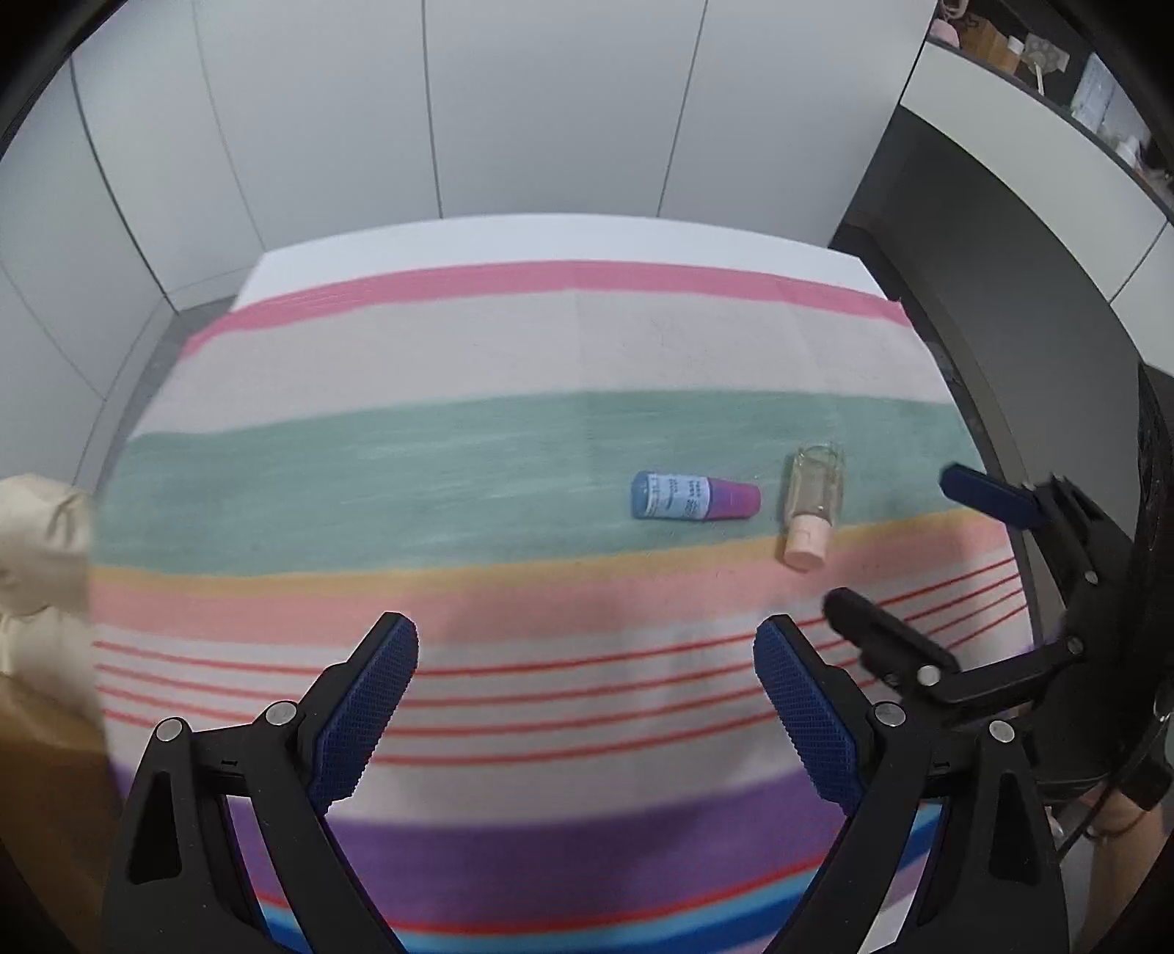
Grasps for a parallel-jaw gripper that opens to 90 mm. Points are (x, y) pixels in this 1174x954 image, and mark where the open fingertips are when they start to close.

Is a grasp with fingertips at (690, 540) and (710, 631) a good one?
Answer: No

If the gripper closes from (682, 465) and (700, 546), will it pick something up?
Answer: Yes

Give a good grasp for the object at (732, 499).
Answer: [[693, 467], [697, 545]]

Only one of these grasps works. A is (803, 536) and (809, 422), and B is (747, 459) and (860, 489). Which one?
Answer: B

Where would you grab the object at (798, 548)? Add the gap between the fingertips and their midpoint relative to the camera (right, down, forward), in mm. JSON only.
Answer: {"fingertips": [[763, 487], [843, 522]], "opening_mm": 49, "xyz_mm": [110, 4, 206]}

